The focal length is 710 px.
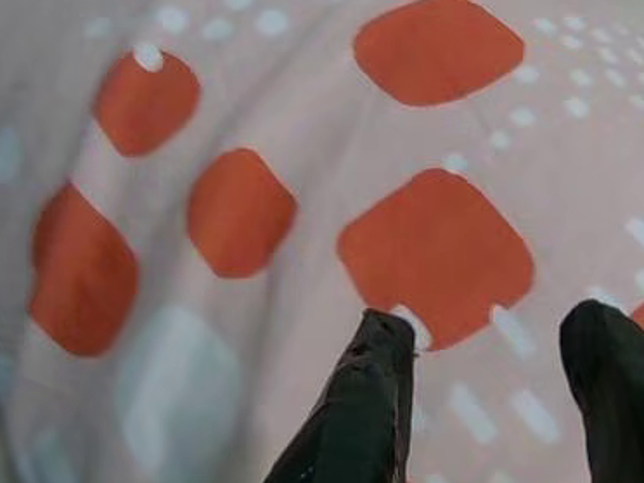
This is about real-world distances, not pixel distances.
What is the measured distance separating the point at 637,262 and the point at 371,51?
13.3 cm

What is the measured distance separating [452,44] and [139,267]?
0.15 metres

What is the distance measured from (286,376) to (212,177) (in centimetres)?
8.3

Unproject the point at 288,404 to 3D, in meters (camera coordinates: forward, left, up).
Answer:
(0.217, 0.010, -0.050)

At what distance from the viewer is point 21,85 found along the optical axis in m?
0.34

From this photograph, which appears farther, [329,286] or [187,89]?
[187,89]

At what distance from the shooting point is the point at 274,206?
250 mm

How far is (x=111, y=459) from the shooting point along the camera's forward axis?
24.4 centimetres

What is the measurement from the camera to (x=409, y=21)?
28.7 cm

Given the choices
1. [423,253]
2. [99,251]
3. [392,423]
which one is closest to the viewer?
[392,423]

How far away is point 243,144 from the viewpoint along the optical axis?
268mm

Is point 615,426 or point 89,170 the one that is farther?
point 89,170

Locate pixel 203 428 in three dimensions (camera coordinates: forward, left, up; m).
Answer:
(0.227, 0.037, -0.059)

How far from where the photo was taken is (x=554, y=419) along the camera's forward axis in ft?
0.64

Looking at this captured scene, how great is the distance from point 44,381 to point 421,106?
0.18 m

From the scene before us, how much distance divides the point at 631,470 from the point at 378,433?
0.03 m

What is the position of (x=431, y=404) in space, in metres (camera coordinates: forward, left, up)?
(0.206, -0.033, -0.048)

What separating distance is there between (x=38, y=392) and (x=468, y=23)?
223mm

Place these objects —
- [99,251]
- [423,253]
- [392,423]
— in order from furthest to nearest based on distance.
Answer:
[99,251]
[423,253]
[392,423]

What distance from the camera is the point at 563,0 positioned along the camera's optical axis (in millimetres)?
298

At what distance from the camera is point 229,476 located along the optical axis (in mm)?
215

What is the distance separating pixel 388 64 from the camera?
0.899ft

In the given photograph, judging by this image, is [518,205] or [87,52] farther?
[87,52]
